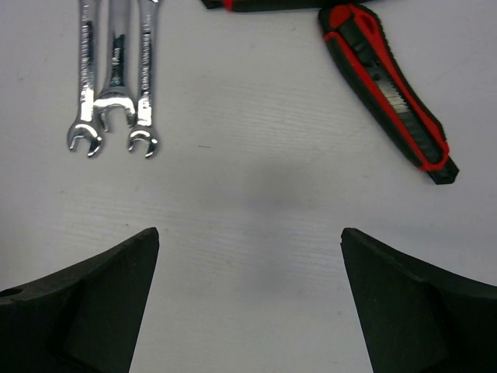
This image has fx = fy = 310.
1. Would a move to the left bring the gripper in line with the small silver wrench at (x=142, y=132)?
yes
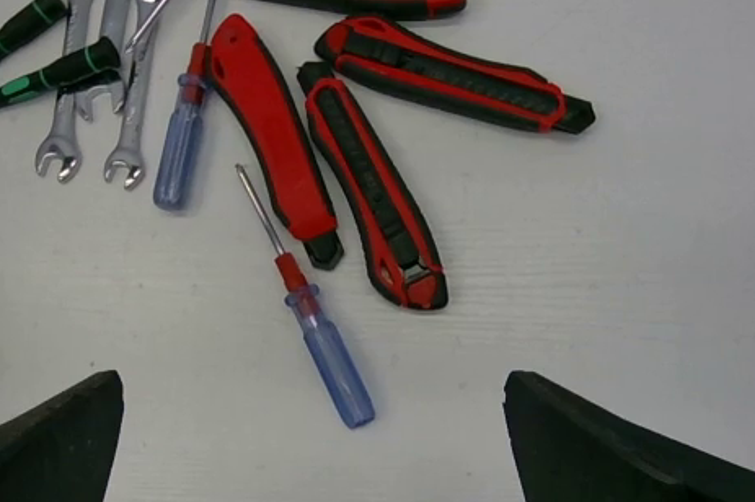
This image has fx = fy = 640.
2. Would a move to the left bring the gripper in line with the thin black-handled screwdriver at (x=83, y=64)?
yes
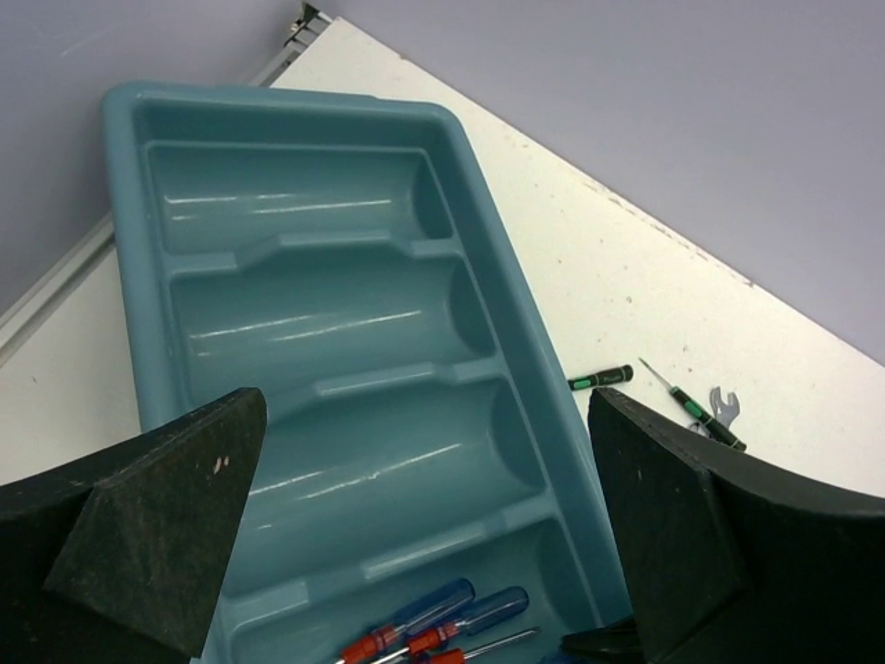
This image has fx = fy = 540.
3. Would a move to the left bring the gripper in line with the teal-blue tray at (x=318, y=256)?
yes
